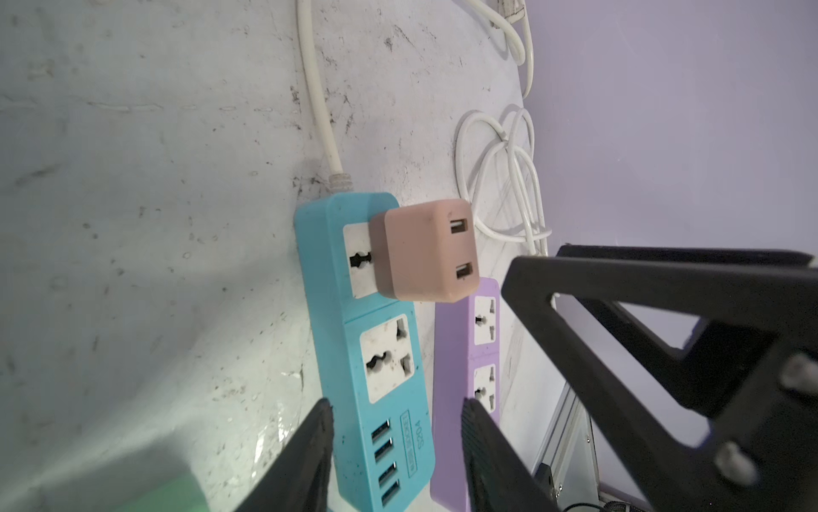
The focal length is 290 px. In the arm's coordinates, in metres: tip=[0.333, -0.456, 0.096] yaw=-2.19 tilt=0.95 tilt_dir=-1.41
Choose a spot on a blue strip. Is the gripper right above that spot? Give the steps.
Blue strip: pixel (367, 354)
Spot straight below the gripper: (294, 375)
Gap right in the image ≈ 0.023 m
Gap up in the image ≈ 0.010 m
Image right, in the arm's axes = (cos(yaw), sin(yaw)) = (cos(-2.19), sin(-2.19)) = (-0.580, -0.814)
Image up, in the arm's axes = (-sin(yaw), cos(yaw)) = (0.814, -0.580)
Move = gap right × image right + gap up × image up = 0.023 × (-0.580, -0.814) + 0.010 × (0.814, -0.580) = (-0.005, -0.025) m
New position = tip + move = (0.333, -0.456) + (-0.005, -0.025) = (0.328, -0.481) m
Distance to move = √((-0.005)² + (-0.025)²) = 0.025 m
Lined up (within 0.02 m)? 0.025 ≥ 0.02, so no
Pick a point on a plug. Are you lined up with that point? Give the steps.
Plug: pixel (425, 253)
Spot straight below the gripper: (294, 375)
Gap right in the image ≈ 0.022 m
Gap up in the image ≈ 0.054 m
Image right, in the arm's axes = (cos(yaw), sin(yaw)) = (cos(-2.19), sin(-2.19)) = (-0.580, -0.814)
Image up, in the arm's axes = (-sin(yaw), cos(yaw)) = (0.814, -0.580)
Move = gap right × image right + gap up × image up = 0.022 × (-0.580, -0.814) + 0.054 × (0.814, -0.580) = (0.031, -0.049) m
New position = tip + move = (0.333, -0.456) + (0.031, -0.049) = (0.364, -0.505) m
Distance to move = √(0.031² + (-0.049)²) = 0.058 m
Lined up (within 0.02 m)? 0.058 ≥ 0.02, so no
